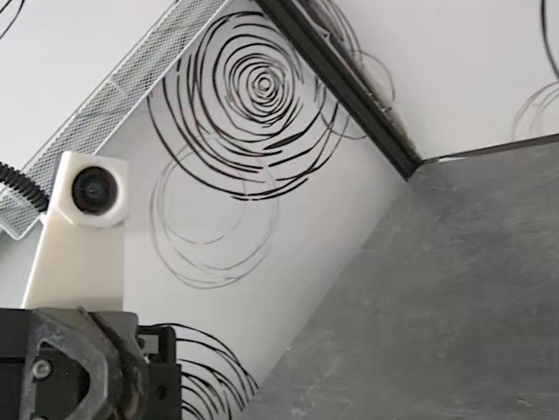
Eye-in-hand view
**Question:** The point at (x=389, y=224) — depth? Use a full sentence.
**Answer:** The distance between the camera and the point at (x=389, y=224) comes out to 75.7 centimetres.

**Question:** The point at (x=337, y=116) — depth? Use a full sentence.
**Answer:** The distance between the camera and the point at (x=337, y=116) comes out to 84.6 centimetres.

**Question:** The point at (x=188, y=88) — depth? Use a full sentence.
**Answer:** The distance between the camera and the point at (x=188, y=88) comes out to 74.6 centimetres.

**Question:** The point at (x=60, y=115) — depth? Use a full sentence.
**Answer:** The distance between the camera and the point at (x=60, y=115) comes out to 66.6 centimetres.

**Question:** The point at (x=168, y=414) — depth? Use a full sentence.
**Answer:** The distance between the camera and the point at (x=168, y=414) comes out to 24.9 centimetres.

